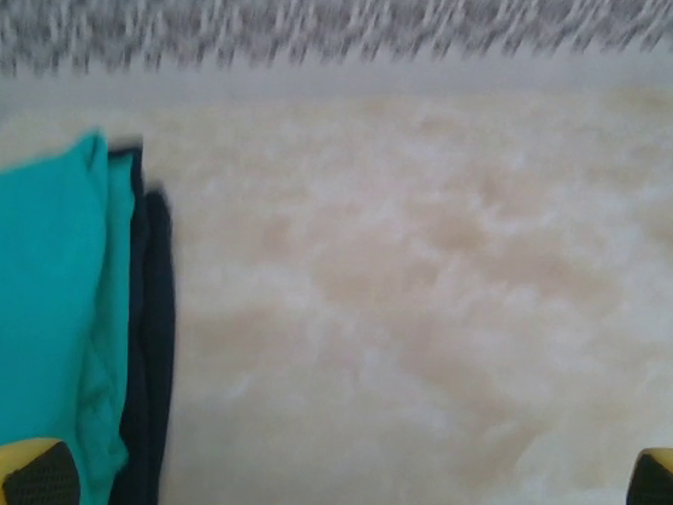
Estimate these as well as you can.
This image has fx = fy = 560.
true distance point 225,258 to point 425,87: 25.9 cm
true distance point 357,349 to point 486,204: 14.8 cm
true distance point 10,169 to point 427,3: 32.6 cm
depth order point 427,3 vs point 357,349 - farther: point 427,3
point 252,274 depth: 31.6 cm
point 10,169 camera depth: 28.4 cm
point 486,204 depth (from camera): 36.1 cm
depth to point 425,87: 48.7 cm
